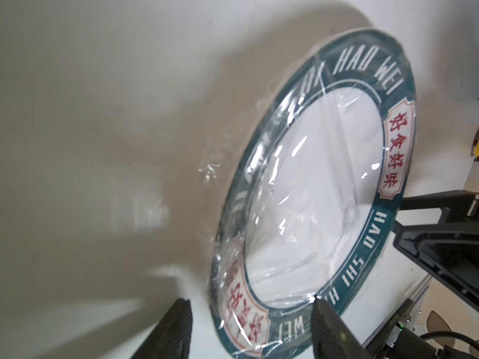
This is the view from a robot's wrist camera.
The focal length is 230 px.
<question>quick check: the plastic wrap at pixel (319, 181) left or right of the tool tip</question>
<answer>right</answer>
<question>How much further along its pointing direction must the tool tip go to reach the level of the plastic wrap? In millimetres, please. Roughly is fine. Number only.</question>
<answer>56</answer>
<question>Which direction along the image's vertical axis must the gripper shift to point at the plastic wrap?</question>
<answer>up</answer>
